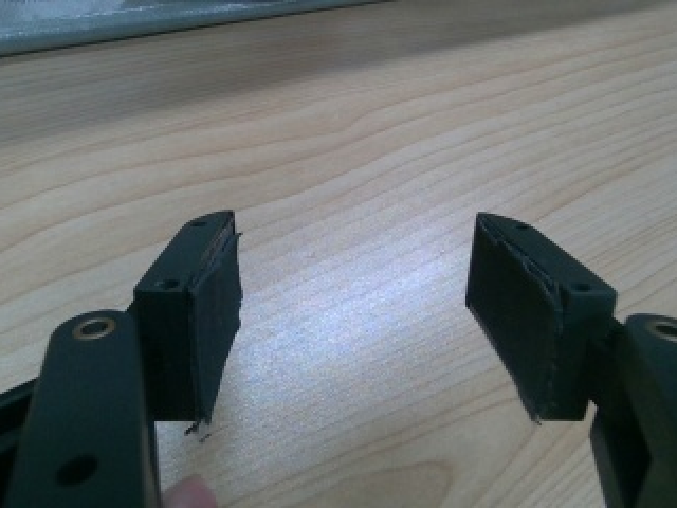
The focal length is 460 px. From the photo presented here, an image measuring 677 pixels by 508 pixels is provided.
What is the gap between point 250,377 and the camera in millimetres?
129

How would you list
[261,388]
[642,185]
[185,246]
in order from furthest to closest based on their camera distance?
1. [642,185]
2. [261,388]
3. [185,246]

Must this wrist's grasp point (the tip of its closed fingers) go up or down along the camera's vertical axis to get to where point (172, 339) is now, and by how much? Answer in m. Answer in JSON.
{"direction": "down", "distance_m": 0.019}

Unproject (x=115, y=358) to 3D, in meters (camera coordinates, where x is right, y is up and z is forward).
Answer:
(-0.032, -0.015, 0.066)

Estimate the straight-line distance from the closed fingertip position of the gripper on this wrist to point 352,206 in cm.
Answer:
6.3

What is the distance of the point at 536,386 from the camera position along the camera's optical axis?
0.280ft

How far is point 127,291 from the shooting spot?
0.134 meters

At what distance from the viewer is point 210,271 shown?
0.278 ft

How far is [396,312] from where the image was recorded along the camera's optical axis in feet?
0.494

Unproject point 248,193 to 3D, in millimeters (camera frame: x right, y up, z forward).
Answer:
(-32, 21, 162)

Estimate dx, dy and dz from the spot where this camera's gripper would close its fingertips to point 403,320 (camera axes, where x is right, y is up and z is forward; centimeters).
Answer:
(1.9, -2.6, 4.2)

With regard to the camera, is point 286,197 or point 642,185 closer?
point 286,197

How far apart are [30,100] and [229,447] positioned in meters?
0.140

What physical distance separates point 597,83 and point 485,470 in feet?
0.723

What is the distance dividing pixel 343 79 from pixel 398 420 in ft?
0.482

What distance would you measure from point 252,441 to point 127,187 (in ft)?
0.301

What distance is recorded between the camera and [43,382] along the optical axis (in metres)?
0.061

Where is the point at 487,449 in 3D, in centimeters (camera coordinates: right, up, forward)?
(4.3, -5.7, 13.4)

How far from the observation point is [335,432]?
0.416 ft

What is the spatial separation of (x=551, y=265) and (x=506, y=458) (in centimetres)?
7.5

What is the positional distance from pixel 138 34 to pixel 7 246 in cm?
10.8

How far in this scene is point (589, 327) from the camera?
7.8 centimetres

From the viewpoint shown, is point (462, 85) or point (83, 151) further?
point (462, 85)

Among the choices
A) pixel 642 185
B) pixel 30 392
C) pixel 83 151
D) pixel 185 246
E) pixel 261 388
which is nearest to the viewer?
pixel 30 392

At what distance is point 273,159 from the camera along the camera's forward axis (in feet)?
0.565

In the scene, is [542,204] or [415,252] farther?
[542,204]

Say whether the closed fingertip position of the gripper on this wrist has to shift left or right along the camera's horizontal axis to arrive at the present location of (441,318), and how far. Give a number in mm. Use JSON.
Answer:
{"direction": "right", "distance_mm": 32}
